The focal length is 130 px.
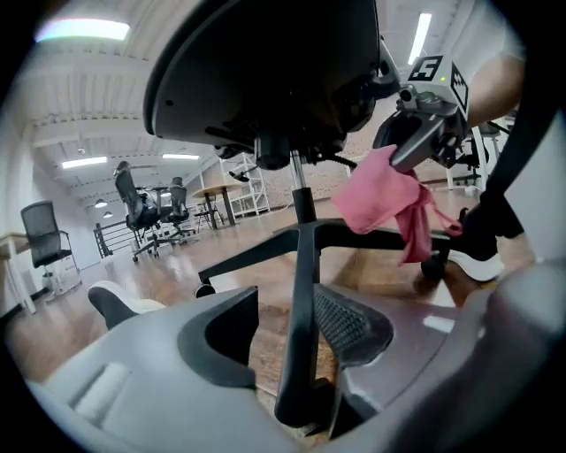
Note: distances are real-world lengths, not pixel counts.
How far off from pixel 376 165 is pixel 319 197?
3323 mm

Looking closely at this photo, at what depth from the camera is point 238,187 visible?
8.801 ft

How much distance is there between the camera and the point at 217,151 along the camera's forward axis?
0.414 meters

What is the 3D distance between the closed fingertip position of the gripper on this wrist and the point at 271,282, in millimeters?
319

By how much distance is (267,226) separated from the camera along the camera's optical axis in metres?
1.437

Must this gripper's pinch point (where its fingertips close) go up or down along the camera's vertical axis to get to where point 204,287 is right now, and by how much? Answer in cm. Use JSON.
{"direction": "down", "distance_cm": 13.5}

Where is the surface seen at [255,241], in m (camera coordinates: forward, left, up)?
(0.939, 0.205, -0.138)

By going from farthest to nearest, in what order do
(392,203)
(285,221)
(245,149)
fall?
(285,221), (245,149), (392,203)

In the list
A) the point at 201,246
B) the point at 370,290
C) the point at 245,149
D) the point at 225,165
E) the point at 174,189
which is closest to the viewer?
the point at 370,290

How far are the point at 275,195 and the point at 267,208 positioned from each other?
1.453ft

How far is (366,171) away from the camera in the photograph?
0.120m

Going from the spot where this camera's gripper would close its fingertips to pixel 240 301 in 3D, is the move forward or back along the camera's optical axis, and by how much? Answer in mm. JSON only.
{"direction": "back", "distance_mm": 39}

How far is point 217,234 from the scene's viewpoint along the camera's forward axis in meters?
1.717

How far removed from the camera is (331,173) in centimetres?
302.7

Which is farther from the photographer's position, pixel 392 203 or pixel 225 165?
pixel 225 165

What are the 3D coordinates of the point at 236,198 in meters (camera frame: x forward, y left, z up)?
(3.943, 1.450, 0.746)

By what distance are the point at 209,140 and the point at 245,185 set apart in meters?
3.805

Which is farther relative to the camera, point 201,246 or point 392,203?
point 201,246

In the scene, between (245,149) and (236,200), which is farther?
(236,200)

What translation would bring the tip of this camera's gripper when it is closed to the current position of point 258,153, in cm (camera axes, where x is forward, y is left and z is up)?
(11.1, 5.3, 17.8)

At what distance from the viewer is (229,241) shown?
112.8 centimetres

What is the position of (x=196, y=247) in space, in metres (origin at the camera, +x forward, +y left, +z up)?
(1.208, 0.885, -0.250)

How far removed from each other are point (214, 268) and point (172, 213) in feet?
9.050

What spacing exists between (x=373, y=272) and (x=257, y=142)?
41.8 cm

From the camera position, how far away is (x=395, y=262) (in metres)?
0.314

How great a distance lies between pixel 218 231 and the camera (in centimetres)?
202.5

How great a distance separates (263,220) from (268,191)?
6.747ft
